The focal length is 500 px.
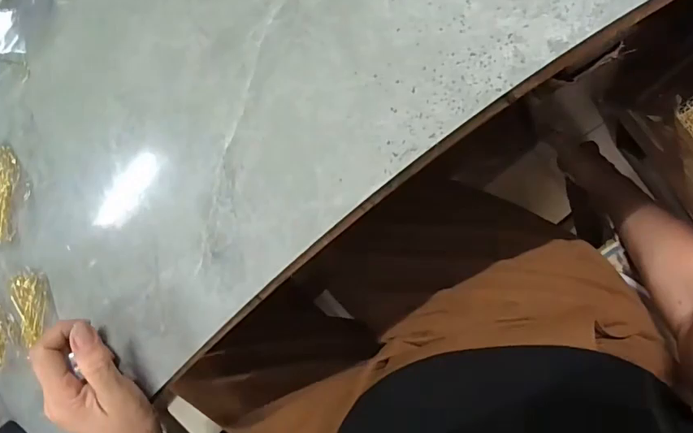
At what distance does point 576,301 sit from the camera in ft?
1.15

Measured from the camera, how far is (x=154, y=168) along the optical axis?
0.870 ft

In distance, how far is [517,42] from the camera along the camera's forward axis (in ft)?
0.62

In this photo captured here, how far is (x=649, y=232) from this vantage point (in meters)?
0.39

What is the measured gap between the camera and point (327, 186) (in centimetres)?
23.3

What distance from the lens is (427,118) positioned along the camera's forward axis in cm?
20.9

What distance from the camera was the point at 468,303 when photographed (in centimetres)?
36.7

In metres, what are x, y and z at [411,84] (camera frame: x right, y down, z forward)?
(0.026, -0.057, 0.208)

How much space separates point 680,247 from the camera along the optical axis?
352 mm

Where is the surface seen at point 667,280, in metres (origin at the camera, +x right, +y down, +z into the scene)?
(0.266, 0.042, 0.354)

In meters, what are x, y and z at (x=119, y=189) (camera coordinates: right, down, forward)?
(-0.135, -0.022, 0.277)

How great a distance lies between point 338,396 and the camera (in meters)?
0.44
